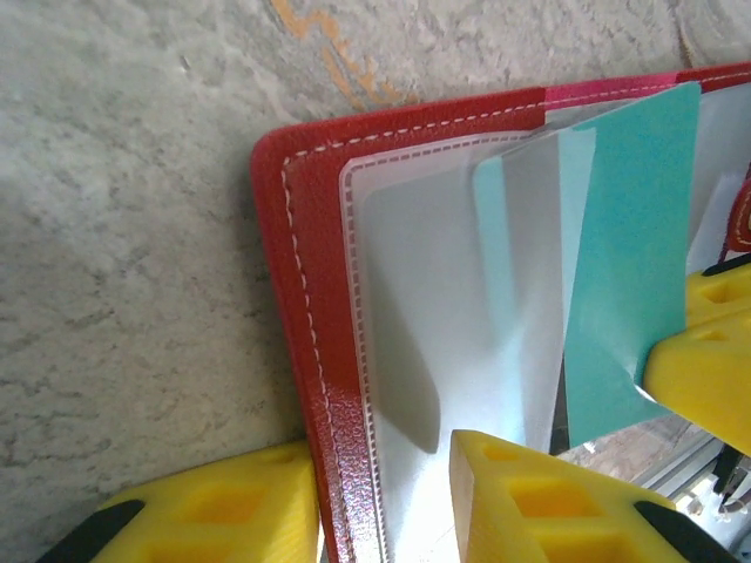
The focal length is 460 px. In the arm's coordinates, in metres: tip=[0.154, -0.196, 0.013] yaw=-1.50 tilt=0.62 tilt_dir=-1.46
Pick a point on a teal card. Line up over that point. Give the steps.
Teal card: pixel (634, 259)
Where the gripper would land: (387, 455)
Error right in the picture ≈ 0.061 m
Error up in the picture ≈ 0.031 m
Picture right, in the arm's axes = (cos(yaw), sin(yaw)) = (cos(-1.50), sin(-1.50)) = (0.071, -0.997)
Picture up, in the arm's axes = (-sin(yaw), cos(yaw)) = (0.997, 0.071)
Move = error right × picture right + error up × picture up = 0.061 × (0.071, -0.997) + 0.031 × (0.997, 0.071) = (0.035, -0.059) m
Target = tip + move = (0.154, -0.196) + (0.035, -0.059) = (0.189, -0.255) m
Distance to move = √(0.035² + (-0.059)²) = 0.069 m
Lined up already (within 0.02 m)? 0.069 ≥ 0.02, so no
